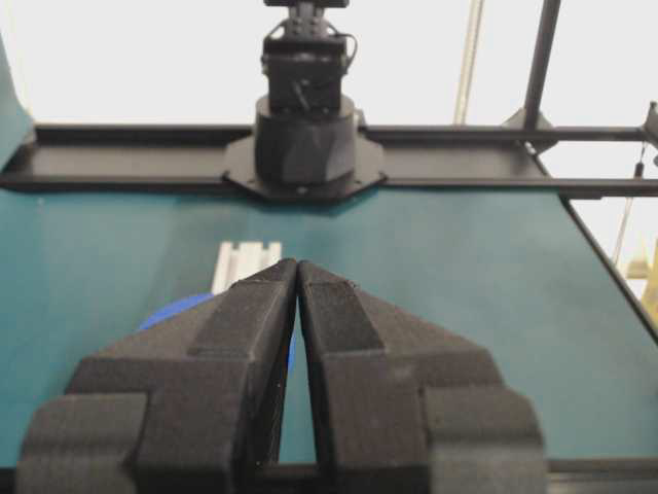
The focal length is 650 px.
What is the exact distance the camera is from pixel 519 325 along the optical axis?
0.613 meters

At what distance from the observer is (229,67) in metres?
1.150

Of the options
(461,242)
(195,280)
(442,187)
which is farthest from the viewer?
(442,187)

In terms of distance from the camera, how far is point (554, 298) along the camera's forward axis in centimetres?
65.0

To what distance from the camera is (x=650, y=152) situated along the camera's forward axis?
100.1 cm

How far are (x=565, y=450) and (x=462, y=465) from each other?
1.529 feet

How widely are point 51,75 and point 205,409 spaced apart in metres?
1.188

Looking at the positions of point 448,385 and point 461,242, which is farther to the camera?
point 461,242

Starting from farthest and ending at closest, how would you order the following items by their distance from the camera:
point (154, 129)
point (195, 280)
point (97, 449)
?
point (154, 129) → point (195, 280) → point (97, 449)

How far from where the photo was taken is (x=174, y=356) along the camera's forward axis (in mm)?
94

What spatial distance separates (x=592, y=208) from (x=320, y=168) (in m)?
0.431

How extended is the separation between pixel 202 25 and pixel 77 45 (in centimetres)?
21.7

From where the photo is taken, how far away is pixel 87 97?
3.816 feet

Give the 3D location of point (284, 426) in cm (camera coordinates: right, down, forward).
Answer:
(-2.5, 14.1, 50.3)

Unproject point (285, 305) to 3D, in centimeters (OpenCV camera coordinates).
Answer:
(-0.7, 1.3, 14.1)

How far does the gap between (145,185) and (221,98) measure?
1.294 feet

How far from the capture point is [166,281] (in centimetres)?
66.6

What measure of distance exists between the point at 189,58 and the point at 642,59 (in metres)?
0.825

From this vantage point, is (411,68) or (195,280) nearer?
(195,280)

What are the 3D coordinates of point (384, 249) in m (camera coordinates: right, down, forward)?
(0.074, 0.007, 0.725)

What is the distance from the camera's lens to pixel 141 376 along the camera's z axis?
0.290ft

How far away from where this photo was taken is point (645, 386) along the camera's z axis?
21.44 inches

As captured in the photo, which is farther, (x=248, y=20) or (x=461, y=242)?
(x=248, y=20)
